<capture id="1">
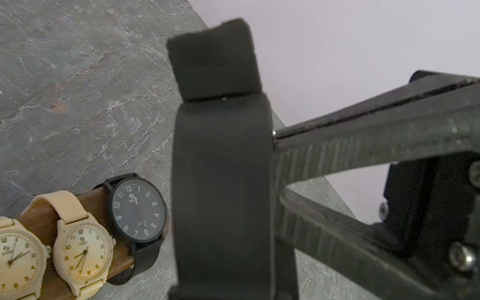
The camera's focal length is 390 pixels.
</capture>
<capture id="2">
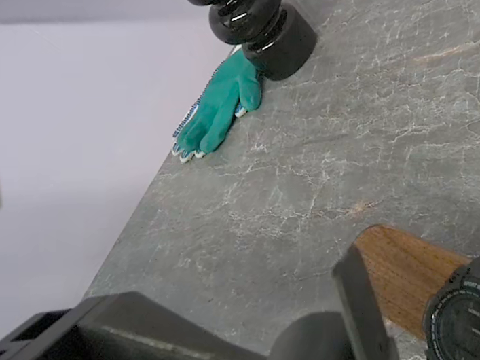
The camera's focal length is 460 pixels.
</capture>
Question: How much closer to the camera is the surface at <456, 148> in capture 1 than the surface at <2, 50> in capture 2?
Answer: 24.4 inches.

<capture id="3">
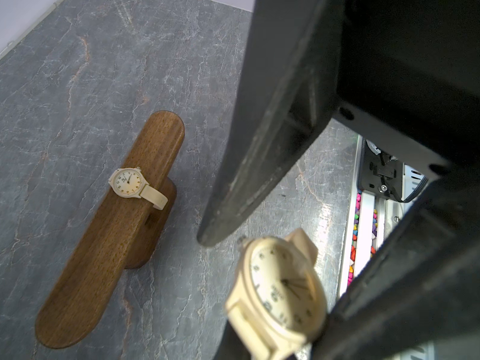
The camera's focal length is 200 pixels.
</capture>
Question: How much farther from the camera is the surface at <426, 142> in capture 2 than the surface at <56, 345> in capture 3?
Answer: 7.9 inches.

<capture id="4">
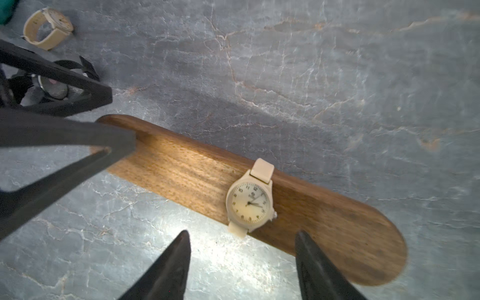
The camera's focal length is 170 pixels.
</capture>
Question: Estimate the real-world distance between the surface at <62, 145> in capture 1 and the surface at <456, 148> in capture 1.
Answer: 12.9 inches.

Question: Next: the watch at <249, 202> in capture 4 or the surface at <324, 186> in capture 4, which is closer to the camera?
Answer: The watch at <249, 202> in capture 4.

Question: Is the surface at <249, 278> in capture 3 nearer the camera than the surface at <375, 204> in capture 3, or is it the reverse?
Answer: The surface at <249, 278> in capture 3.

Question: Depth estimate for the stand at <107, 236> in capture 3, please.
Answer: 8.7 inches.

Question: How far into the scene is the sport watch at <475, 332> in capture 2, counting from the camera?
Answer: 7.6 inches.

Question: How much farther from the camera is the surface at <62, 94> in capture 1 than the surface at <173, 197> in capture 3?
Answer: 1.9 inches.

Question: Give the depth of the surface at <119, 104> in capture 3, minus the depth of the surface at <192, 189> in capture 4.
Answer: 9.9 inches.

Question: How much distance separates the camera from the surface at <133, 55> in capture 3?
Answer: 16.8 inches.

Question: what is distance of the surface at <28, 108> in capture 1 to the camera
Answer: 13.2 inches.

